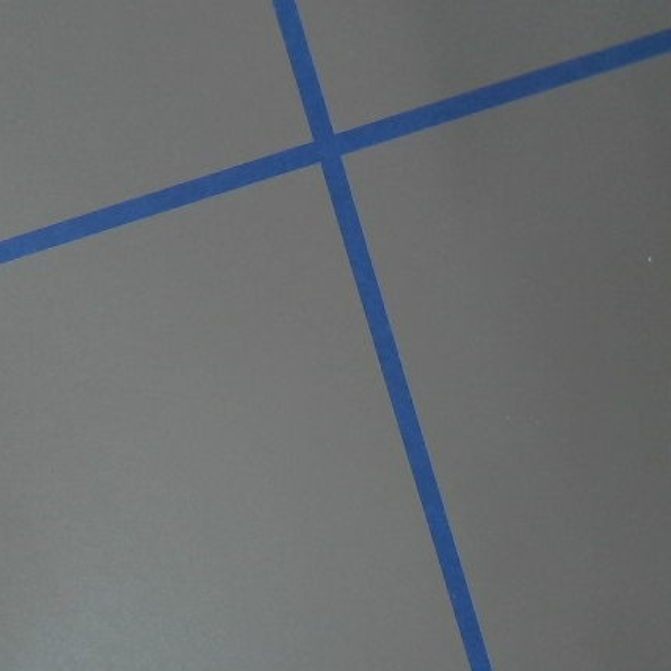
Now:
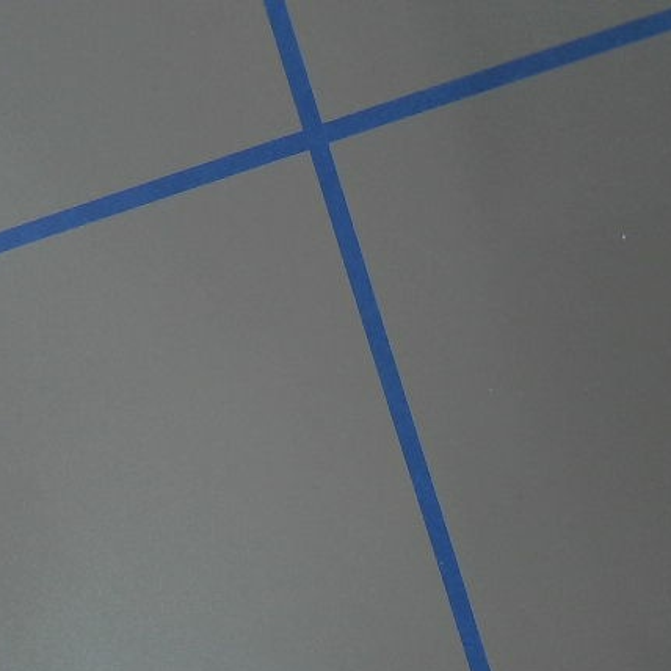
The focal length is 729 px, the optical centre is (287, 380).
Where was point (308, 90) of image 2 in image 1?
[319, 98]
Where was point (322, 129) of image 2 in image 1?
[333, 140]
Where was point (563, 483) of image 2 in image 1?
[578, 511]
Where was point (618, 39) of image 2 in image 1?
[643, 52]
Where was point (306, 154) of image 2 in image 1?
[316, 166]
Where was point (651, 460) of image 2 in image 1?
[668, 487]
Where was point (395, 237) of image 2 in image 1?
[409, 255]
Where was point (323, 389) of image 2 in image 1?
[332, 414]
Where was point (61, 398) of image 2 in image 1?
[55, 423]
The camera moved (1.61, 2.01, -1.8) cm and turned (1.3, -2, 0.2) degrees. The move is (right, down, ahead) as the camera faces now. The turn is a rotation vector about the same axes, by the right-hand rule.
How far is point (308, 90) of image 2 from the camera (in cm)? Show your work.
Same point in image 1: (319, 98)
Lens distortion: small
Without the rotation = (319, 98) rotated by (-1.3, 2, -0.2) degrees = (343, 116)
Disparity in x = 343 - 308 = 35 px
Pixels from centre = 343 - 287 = 56 px
Depth = (focal length * move right - pixels from centre * move ahead) / disparity = (729 * 1.61 - 56 * (-1.8)) / 35 = (1173.69 - (-100.8)) / 35 = 1274.49 / 35 = 36.4 cm
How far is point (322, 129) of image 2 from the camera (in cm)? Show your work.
Same point in image 1: (333, 140)
Lens distortion: small
Without the rotation = (333, 140) rotated by (-1.3, 2, -0.2) degrees = (357, 157)
Disparity in x = 357 - 322 = 35 px
Pixels from centre = 357 - 287 = 70 px
Depth = (focal length * move right - pixels from centre * move ahead) / disparity = (729 * 1.61 - 70 * (-1.8)) / 35 = (1173.69 - (-126)) / 35 = 1299.69 / 35 = 37.1 cm
